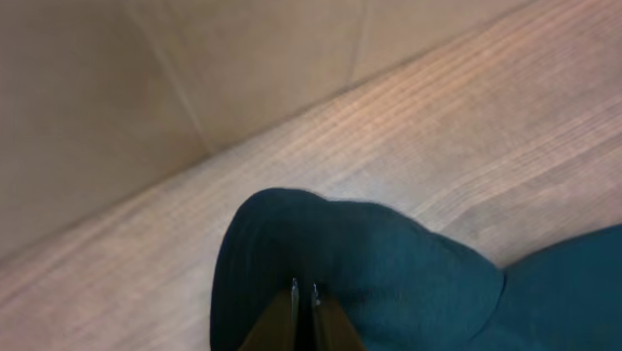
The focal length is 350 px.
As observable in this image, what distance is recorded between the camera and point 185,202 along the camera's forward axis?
30.2cm

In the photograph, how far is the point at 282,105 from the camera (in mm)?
303

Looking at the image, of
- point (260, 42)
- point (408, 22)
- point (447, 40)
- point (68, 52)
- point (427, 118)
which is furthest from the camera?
point (447, 40)

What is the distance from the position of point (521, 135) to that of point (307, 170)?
206 mm

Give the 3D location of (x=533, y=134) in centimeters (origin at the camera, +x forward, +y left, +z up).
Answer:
(33.3, -21.1, 3.8)

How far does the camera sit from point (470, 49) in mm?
368

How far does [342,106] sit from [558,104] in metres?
0.214

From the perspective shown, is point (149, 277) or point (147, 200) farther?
point (147, 200)

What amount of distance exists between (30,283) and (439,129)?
1.223 feet

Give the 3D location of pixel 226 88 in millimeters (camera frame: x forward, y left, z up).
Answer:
(237, 57, 59)

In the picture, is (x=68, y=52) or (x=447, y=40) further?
(x=447, y=40)

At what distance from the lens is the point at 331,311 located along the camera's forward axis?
73 mm

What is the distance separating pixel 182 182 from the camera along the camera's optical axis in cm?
30.7

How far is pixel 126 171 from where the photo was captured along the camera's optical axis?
259mm

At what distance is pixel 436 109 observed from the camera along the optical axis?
34.0 cm

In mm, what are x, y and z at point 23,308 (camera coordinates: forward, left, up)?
(268, 224, -103)

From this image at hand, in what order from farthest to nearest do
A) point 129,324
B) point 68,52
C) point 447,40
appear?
point 447,40 > point 129,324 > point 68,52

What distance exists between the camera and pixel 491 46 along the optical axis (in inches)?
14.56

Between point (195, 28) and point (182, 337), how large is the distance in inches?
8.61

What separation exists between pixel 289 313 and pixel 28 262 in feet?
1.011

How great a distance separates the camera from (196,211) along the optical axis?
0.981 feet

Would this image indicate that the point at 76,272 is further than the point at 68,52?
Yes

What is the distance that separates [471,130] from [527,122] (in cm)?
5.7
